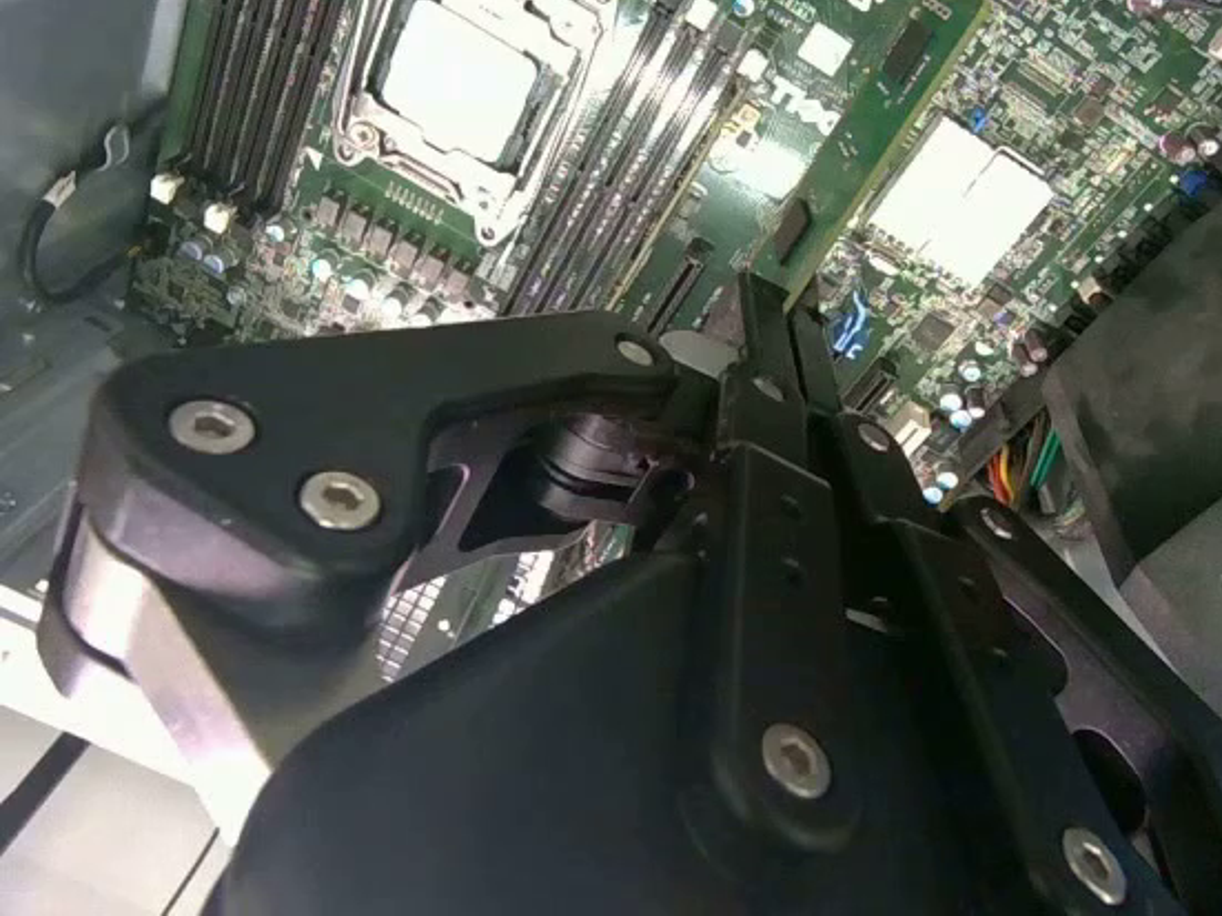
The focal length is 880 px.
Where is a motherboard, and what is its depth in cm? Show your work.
Pixel: (491, 83)
Endpoints: (189, 26), (1167, 214)
Apparent span = sqrt((1167 - 189)^2 + (214 - 26)^2) = 996 px
Actual span: about 32.7 cm
Distance = focal length * actual span / apparent span = 880 * 32.7 / 996 = 28.9 cm
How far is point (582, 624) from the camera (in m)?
0.075
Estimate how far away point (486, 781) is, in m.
0.059
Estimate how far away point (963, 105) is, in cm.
27.3
